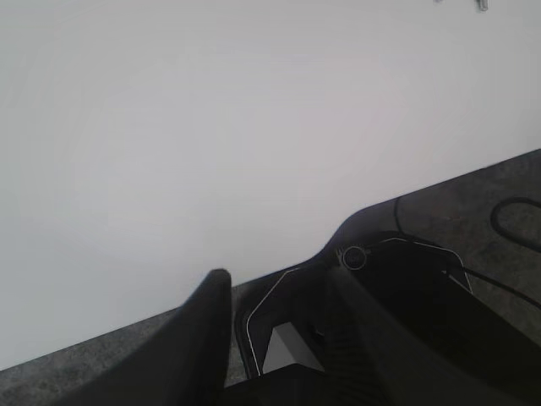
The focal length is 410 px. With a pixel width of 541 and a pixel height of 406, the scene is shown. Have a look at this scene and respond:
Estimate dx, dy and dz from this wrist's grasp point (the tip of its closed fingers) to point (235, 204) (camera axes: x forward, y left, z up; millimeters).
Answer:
(209, 31, 20)

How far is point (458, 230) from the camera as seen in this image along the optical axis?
3.701 ft

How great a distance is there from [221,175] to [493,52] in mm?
267

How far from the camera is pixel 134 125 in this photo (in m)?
0.326

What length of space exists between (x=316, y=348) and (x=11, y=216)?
0.596 meters

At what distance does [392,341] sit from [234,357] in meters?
0.980

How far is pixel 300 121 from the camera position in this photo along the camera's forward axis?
34.5 cm

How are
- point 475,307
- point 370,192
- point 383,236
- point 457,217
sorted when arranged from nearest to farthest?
point 370,192
point 475,307
point 383,236
point 457,217

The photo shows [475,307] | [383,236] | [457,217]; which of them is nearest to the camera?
[475,307]

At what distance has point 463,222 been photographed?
3.717 feet

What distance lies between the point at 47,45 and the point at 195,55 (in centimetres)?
11.2

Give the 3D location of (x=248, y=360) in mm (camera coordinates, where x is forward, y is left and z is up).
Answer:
(893, 50, -366)

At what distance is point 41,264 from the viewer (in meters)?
0.306

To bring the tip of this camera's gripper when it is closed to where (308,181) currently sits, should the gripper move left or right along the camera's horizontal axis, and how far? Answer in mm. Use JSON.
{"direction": "right", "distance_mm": 29}

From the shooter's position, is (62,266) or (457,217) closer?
(62,266)

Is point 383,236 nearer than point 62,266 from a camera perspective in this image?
No

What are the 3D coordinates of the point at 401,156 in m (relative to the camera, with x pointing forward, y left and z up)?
(0.353, -0.110, 0.028)

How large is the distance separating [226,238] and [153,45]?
16.5 centimetres

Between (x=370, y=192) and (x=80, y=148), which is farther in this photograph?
(x=370, y=192)

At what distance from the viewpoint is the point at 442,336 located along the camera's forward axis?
2.040ft

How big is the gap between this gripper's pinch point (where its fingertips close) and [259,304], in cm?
78.8

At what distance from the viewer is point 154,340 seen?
8.2 cm

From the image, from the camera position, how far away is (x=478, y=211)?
3.750 feet

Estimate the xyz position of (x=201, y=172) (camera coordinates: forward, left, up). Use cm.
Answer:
(32.9, 5.5, 1.4)

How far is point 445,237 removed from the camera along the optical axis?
112.1 centimetres

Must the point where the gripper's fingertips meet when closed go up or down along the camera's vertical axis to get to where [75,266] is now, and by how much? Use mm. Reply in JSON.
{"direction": "down", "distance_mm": 25}

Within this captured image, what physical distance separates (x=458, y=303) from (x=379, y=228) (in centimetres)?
40.6
